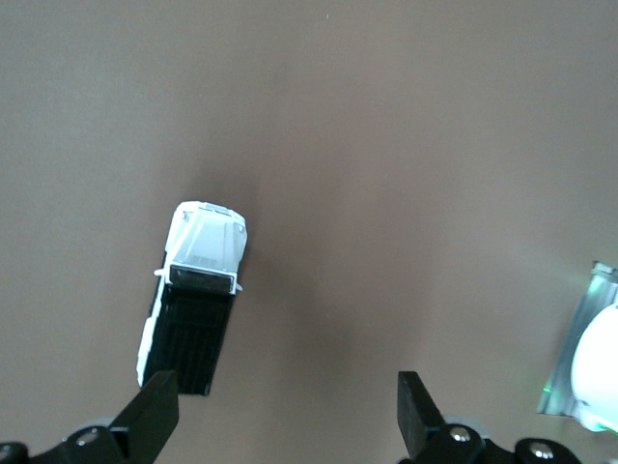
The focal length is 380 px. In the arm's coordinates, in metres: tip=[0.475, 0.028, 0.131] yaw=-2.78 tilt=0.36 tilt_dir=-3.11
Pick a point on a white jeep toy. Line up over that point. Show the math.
White jeep toy: at (195, 290)
Spot straight below the gripper: (240, 286)
Error right in the image ≈ -0.034 m
Error up in the image ≈ 0.017 m
Image right, in the arm's axes = (cos(yaw), sin(yaw)) = (cos(-2.78), sin(-2.78)) = (-0.935, -0.354)
Image up, in the arm's axes = (-sin(yaw), cos(yaw)) = (0.354, -0.935)
Move = error right × image right + error up × image up = -0.034 × (-0.935, -0.354) + 0.017 × (0.354, -0.935) = (0.038, -0.004) m
New position = tip + move = (0.475, 0.028) + (0.038, -0.004) = (0.513, 0.024) m
Distance to move = √(0.038² + (-0.004)²) = 0.038 m
Lined up to begin with (within 0.02 m)? 0.038 ≥ 0.02, so no
